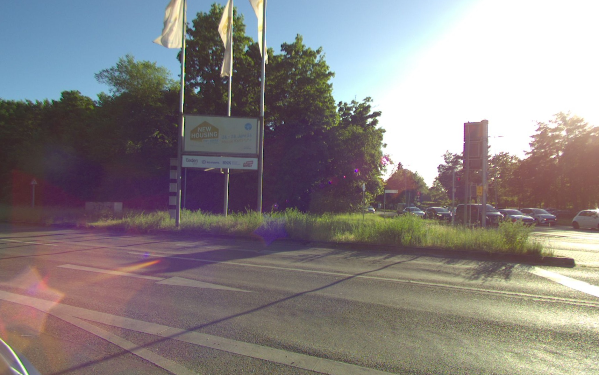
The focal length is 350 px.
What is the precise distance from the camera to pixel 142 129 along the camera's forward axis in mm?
42433

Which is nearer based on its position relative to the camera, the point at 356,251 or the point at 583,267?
the point at 583,267

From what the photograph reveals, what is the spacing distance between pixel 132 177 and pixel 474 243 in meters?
35.6

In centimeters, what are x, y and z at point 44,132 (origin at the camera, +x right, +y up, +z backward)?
(-3635, 765, -4951)

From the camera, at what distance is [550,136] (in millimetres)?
69333

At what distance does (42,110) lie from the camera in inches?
2333

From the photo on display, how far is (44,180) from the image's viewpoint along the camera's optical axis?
4072 centimetres

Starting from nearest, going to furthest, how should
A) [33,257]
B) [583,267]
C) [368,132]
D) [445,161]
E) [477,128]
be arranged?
1. [583,267]
2. [33,257]
3. [477,128]
4. [368,132]
5. [445,161]

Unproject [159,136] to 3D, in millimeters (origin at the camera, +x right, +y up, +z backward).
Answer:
(-15135, 5345, -37706)

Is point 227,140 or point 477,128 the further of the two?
point 477,128

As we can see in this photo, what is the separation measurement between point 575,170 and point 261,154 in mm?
70511

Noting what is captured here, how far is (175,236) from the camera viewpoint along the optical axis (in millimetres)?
12759

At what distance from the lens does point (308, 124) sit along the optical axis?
34.4 meters

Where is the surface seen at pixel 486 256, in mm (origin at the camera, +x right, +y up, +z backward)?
(4651, -1653, -8681)

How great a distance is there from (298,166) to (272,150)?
292 centimetres

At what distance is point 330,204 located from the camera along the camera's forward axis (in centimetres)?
3258

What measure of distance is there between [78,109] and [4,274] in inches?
2152

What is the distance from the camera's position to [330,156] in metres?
33.1

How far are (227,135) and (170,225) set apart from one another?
4.17m

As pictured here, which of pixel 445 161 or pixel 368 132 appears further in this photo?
pixel 445 161

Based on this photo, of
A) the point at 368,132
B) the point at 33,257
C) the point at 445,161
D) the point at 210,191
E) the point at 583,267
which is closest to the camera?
the point at 583,267

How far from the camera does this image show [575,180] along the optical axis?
6978cm

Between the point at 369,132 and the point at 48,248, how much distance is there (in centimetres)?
2846
